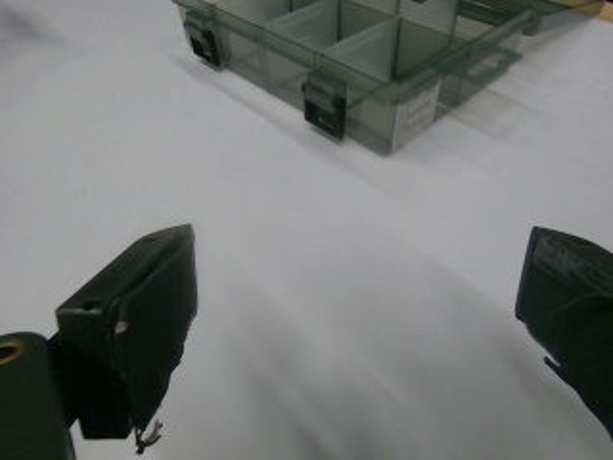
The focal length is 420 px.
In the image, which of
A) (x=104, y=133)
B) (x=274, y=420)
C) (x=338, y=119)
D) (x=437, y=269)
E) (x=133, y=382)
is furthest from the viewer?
(x=104, y=133)

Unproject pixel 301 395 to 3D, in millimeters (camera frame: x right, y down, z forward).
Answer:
(-2, 55, 138)

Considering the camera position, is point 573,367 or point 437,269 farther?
point 437,269

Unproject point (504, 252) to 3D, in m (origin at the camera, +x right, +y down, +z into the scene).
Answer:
(0.083, 0.009, 0.172)

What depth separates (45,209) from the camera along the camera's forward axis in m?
0.204

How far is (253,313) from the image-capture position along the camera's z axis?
15.9cm

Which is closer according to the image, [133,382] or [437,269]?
[133,382]

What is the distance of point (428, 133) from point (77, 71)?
0.805 feet

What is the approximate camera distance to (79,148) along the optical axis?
0.771 feet

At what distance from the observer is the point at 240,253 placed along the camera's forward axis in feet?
0.587

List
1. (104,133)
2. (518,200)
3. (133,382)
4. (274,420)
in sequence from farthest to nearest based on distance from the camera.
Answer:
1. (104,133)
2. (518,200)
3. (274,420)
4. (133,382)

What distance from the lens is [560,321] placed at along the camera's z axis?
7.8 cm

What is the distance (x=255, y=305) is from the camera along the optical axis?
161 millimetres

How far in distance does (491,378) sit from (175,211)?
15.0 centimetres

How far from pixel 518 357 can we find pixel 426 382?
3.4 cm

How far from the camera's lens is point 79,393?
6.5 centimetres

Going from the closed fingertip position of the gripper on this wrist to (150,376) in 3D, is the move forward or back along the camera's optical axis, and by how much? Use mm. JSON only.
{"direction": "back", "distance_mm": 41}

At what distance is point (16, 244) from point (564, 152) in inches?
10.63

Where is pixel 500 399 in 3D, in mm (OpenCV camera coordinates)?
(63, 55, 133)

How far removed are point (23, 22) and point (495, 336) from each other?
1.426 ft

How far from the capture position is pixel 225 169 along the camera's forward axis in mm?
217

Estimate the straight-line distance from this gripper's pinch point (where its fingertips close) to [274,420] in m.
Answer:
0.062

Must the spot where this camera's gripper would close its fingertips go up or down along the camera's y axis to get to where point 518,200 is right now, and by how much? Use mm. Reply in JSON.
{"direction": "up", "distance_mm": 20}

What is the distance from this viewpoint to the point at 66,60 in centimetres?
30.8

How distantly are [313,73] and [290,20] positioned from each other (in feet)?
0.186

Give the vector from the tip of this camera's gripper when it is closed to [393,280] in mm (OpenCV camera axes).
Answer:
(23, 14, 53)
